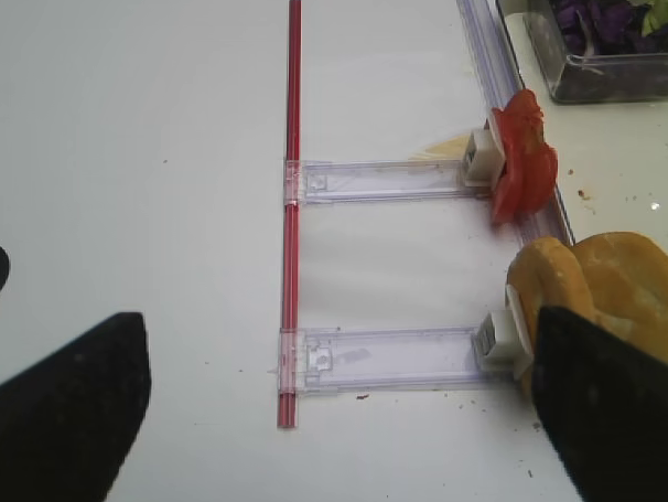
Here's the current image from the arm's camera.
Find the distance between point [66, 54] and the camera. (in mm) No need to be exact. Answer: 487
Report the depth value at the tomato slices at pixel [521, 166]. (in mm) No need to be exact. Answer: 352
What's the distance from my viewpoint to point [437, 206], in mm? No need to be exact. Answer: 392
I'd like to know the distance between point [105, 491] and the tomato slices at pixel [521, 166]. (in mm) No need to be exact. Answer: 314
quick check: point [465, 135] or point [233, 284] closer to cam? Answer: point [233, 284]
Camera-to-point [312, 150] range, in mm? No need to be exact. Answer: 421
